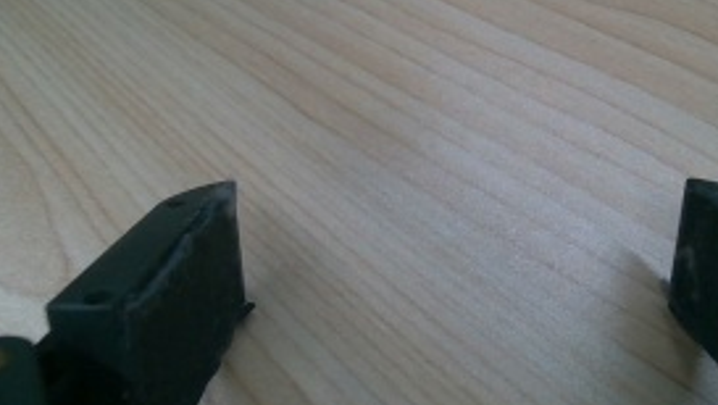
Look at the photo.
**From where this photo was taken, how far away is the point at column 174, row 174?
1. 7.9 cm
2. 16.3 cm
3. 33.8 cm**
2

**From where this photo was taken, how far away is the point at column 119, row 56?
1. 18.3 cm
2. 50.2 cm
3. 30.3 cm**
1

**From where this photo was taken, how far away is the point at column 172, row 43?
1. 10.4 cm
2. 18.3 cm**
2

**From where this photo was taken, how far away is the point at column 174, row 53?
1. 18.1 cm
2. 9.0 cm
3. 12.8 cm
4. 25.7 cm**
1

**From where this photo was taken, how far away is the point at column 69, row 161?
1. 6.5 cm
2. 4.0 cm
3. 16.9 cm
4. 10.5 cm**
3

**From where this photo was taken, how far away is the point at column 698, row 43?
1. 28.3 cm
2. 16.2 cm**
2

